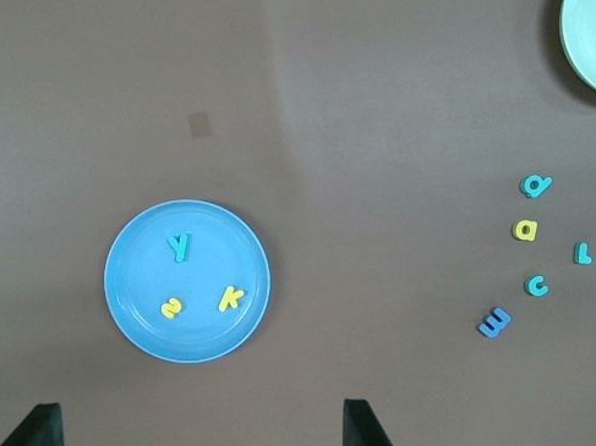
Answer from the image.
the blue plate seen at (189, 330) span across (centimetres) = 20
